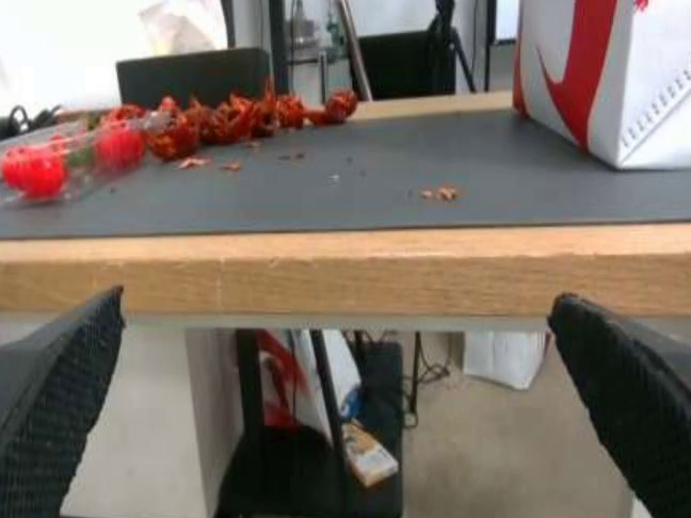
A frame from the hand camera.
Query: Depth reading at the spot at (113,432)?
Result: 43.7 inches.
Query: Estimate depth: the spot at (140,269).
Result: 9.5 inches.
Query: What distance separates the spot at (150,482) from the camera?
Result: 44.3 inches.
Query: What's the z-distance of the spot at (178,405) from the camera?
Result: 42.3 inches.
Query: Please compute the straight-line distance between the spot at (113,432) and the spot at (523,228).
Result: 43.2 inches.
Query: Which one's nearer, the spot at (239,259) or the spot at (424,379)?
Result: The spot at (239,259).
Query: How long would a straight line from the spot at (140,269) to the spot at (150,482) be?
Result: 40.2 inches.
